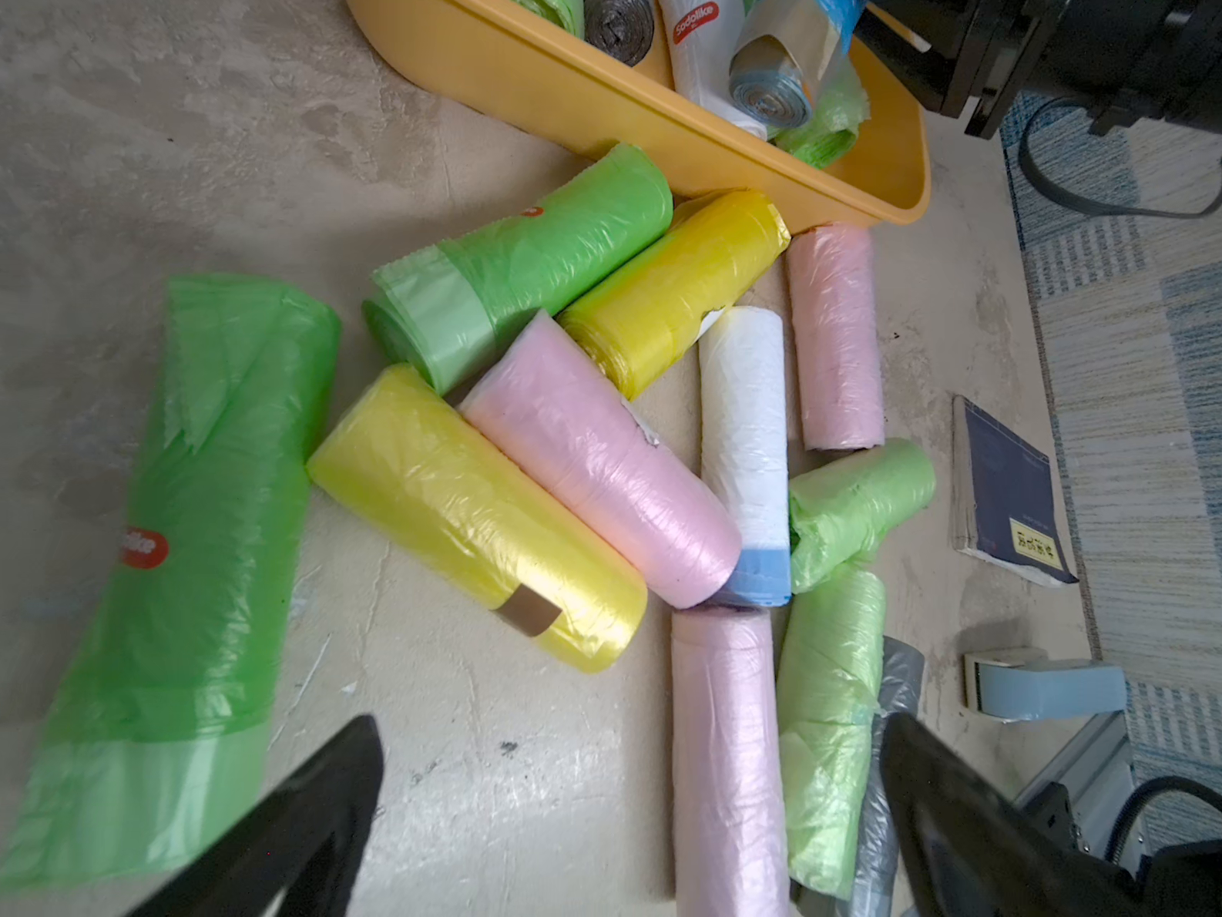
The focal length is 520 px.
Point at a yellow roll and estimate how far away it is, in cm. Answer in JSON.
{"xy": [404, 462], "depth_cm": 16.3}
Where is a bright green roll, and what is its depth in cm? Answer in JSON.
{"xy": [861, 495], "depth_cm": 28.8}
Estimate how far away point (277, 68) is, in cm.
19.6
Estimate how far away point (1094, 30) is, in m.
0.190
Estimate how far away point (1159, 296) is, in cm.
55.7
